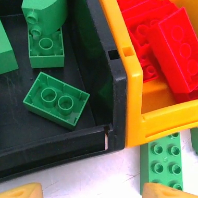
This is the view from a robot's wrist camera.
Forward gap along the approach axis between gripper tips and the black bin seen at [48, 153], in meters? about 0.053m
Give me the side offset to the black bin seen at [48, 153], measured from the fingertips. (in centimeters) left by 3.2cm
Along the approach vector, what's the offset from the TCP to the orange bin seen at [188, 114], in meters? about 0.086m
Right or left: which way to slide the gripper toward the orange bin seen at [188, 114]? right
